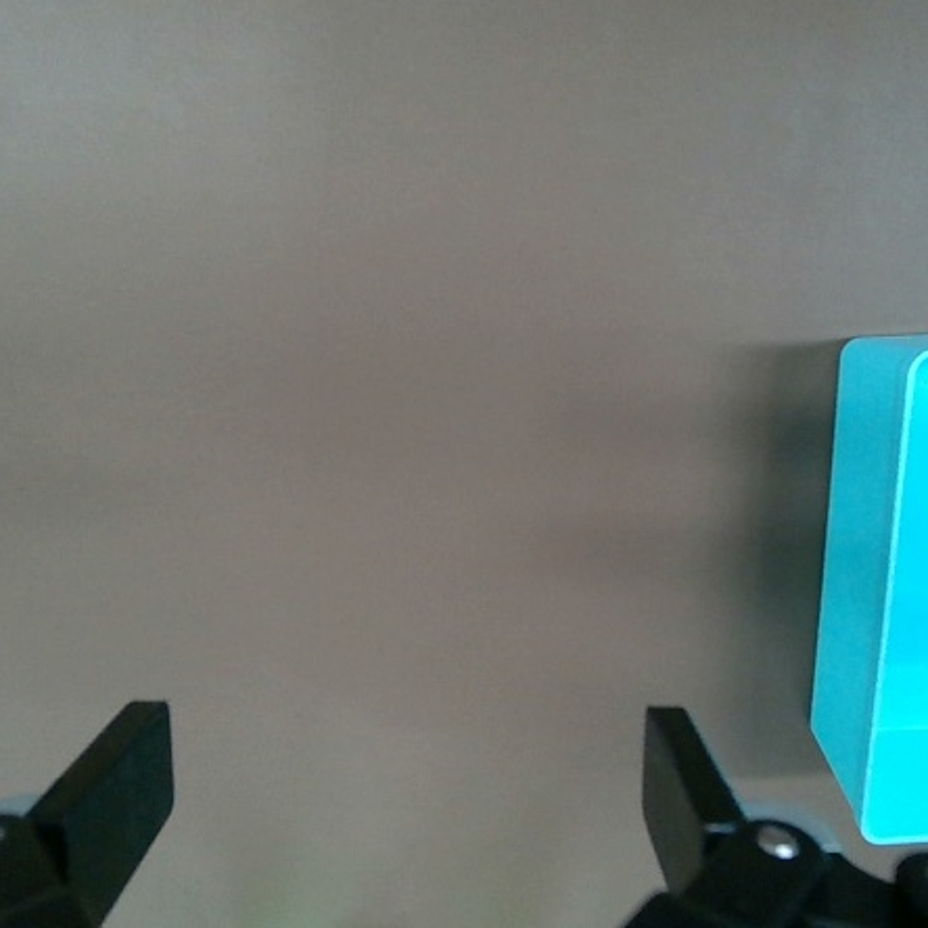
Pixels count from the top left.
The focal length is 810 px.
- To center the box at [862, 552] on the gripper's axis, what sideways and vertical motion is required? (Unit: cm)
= right: 26.0 / down: 5.6
